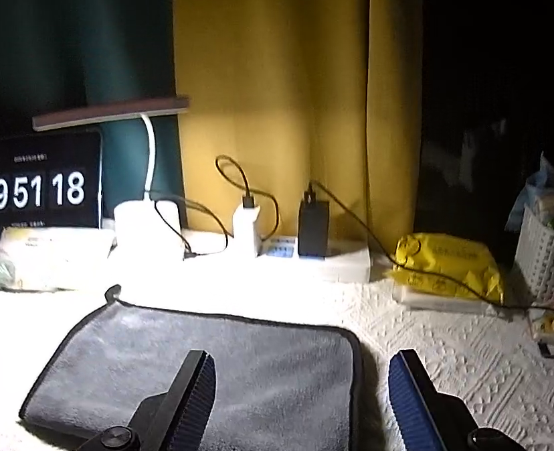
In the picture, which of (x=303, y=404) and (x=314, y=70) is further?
(x=314, y=70)

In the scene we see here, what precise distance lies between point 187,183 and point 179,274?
0.142 m

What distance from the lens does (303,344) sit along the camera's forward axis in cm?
40.6

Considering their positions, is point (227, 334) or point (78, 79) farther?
point (78, 79)

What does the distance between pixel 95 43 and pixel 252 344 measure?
1.504 ft

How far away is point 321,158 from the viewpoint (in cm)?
53.7

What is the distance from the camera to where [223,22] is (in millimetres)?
472

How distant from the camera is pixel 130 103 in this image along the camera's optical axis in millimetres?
359

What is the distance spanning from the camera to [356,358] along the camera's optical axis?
381 mm

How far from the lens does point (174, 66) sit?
1.675ft

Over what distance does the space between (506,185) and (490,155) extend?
50mm

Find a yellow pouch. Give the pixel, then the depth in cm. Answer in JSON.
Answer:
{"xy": [448, 268], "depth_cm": 43.6}

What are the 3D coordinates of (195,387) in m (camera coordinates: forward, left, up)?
(0.098, 0.021, -0.041)

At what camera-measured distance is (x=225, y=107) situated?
526mm

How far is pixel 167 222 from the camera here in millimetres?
547

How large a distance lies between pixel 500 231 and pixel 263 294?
35.3 cm

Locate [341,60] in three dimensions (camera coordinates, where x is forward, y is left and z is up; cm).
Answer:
(46.8, -7.5, 20.0)

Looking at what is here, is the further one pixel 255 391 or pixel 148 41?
pixel 148 41
